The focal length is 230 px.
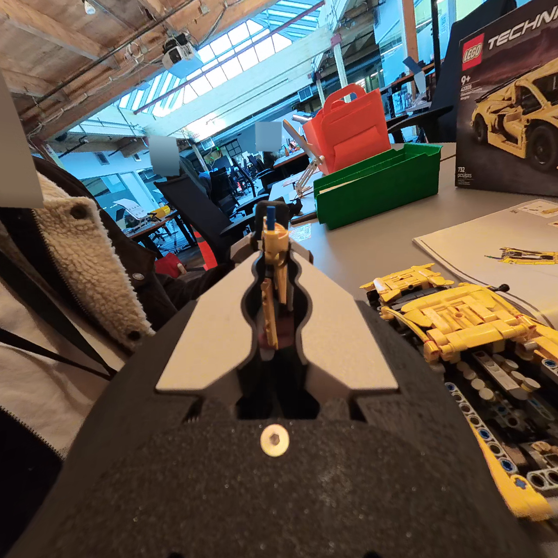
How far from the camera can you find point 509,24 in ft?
1.15

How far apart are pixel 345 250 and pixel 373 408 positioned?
1.529 ft

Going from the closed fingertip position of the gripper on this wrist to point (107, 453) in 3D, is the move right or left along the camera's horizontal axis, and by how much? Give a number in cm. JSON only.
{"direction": "left", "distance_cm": 3.7}

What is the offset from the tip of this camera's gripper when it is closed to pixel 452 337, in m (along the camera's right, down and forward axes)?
(0.131, 0.059, 0.023)

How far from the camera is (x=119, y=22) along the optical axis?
3558 mm

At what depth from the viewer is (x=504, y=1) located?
82.9 centimetres

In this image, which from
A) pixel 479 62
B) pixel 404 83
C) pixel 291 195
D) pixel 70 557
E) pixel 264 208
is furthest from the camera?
pixel 404 83

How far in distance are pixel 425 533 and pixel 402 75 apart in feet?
16.38

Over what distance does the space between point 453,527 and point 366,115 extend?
1.21 m

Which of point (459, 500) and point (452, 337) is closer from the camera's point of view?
point (459, 500)

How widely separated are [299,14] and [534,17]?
6945 mm

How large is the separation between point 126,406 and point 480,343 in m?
0.21

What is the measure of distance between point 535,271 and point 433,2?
303.8 cm

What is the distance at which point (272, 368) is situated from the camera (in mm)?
278

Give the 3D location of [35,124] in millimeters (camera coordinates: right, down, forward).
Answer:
(-4524, -2877, 4352)

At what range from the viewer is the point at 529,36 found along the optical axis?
1.091 feet

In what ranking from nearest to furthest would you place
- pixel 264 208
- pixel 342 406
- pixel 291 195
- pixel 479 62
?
1. pixel 342 406
2. pixel 264 208
3. pixel 479 62
4. pixel 291 195

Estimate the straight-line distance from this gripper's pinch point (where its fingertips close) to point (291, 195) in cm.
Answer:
115.4

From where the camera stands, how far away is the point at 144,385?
6.4 centimetres

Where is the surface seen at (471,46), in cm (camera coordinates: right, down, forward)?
(33.5, -40.4, 40.7)

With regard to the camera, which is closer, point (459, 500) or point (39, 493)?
point (459, 500)

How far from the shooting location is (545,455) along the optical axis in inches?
5.51

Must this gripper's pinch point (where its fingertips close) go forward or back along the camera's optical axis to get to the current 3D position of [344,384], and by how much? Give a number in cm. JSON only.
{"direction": "back", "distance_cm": 8.8}

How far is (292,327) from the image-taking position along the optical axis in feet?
0.84

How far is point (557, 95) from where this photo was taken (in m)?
0.33

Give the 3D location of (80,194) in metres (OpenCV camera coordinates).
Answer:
(-0.263, -0.113, 0.311)

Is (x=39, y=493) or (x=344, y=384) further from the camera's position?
(x=39, y=493)
